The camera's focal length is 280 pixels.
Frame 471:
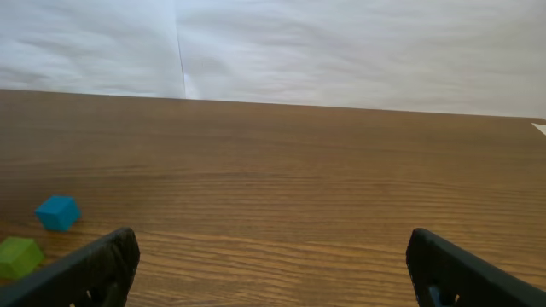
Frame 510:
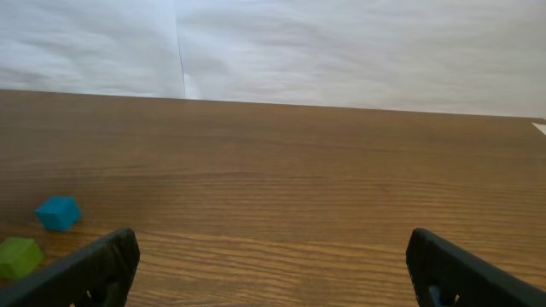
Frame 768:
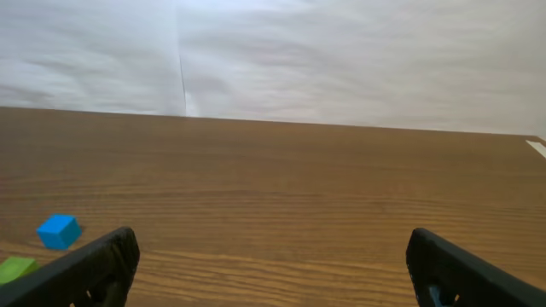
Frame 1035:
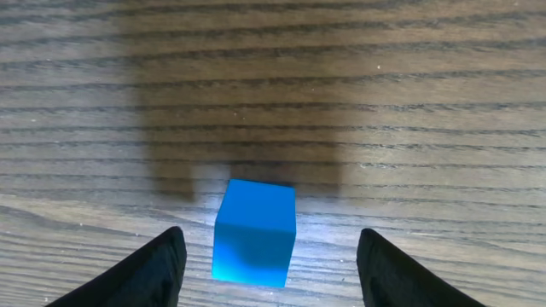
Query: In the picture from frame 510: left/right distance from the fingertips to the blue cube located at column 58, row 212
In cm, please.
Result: 23.7 cm left
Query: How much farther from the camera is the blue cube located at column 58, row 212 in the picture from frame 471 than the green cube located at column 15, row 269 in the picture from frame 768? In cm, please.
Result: 4.4 cm
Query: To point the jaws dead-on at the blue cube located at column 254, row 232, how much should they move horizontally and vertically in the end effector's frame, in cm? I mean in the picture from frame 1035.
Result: 0.6 cm left, 1.1 cm up
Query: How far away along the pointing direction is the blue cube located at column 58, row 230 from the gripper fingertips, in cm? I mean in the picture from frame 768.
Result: ~15.4 cm
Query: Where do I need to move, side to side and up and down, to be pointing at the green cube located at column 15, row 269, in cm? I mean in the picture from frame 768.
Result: 24.2 cm left, 14.2 cm down
